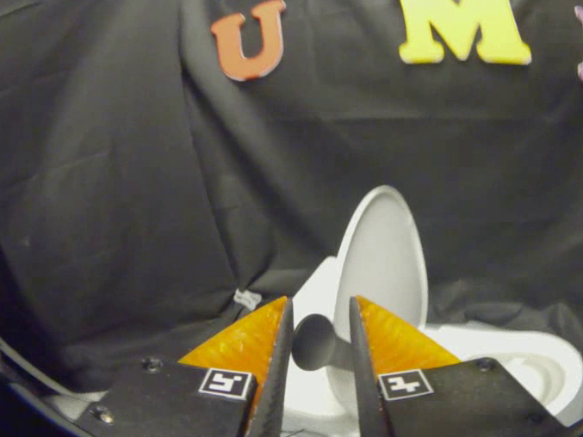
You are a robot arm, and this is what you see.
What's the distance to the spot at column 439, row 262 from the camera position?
About 991 millimeters from the camera.

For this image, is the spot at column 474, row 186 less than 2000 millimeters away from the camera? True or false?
True.

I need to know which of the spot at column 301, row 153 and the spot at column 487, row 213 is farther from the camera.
The spot at column 301, row 153 is more distant.

